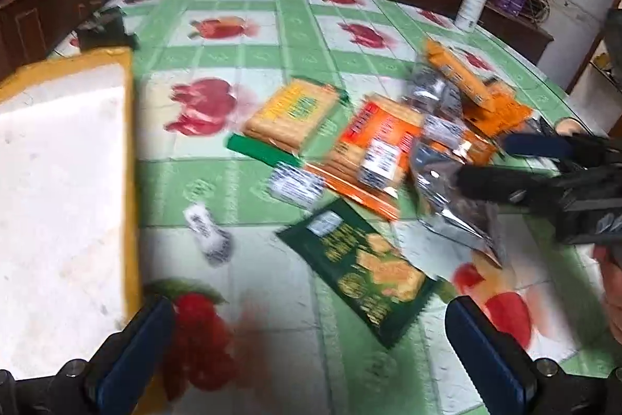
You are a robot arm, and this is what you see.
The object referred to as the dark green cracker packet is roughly 9.2 centimetres long.
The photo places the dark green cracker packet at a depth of 18.4 centimetres.
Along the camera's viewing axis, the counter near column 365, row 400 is 14.4 centimetres out.
